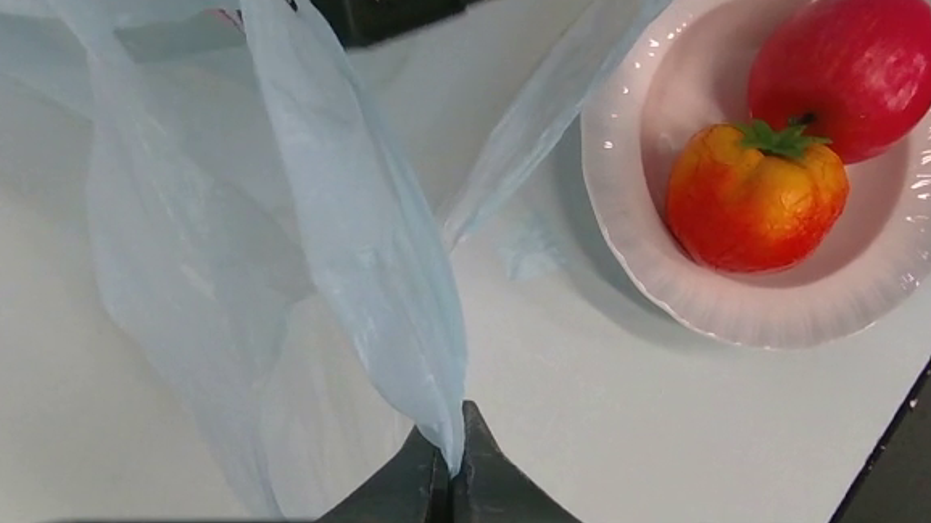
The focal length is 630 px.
Prompt: what is distance between the plain smooth red fruit @ (848, 50) and the orange-red round fruit @ (754, 198)
(in mm)
Response: 76 mm

Prompt: What's the z-distance of the orange-red round fruit @ (754, 198) from the camera in mm?
Response: 265 mm

Prompt: What's the grasp width for the orange-red round fruit @ (754, 198) in mm?
Response: 74 mm

